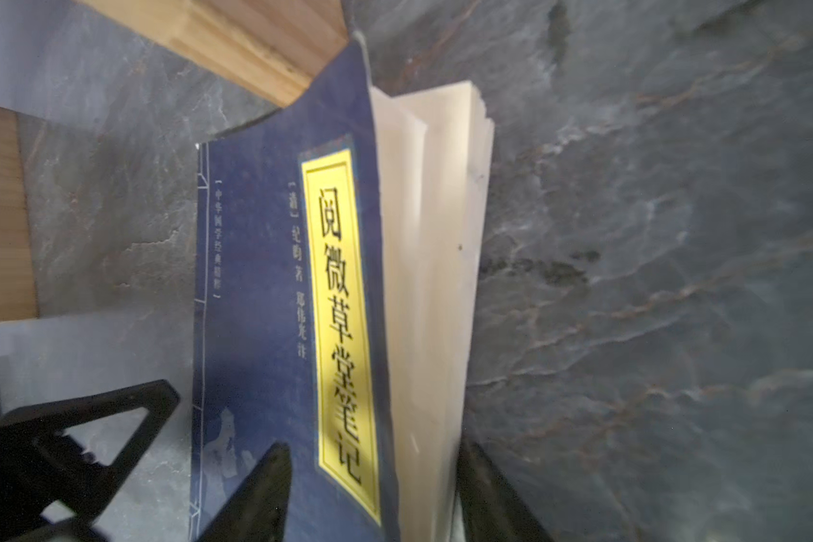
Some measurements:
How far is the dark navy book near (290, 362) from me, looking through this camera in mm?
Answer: 114 millimeters
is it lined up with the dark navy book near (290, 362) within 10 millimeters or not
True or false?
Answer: false
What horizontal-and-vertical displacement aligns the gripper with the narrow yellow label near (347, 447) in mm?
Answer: left 6 millimeters / up 3 millimeters
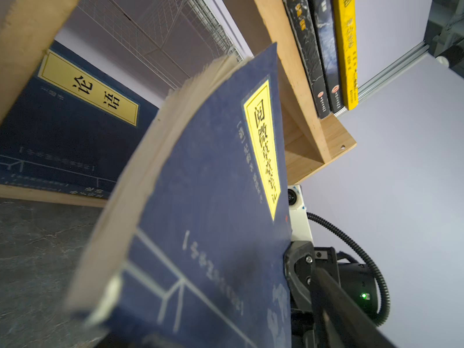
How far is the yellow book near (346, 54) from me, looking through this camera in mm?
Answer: 159 millimeters
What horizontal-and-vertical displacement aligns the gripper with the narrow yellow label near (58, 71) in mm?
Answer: left 171 millimeters / up 84 millimeters
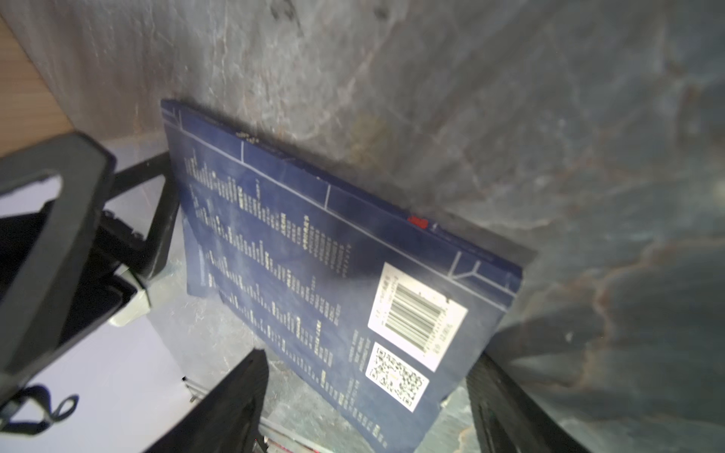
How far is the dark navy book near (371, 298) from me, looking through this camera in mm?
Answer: 99 millimeters
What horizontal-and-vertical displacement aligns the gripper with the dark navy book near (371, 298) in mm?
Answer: right 3 millimeters / up 17 millimeters
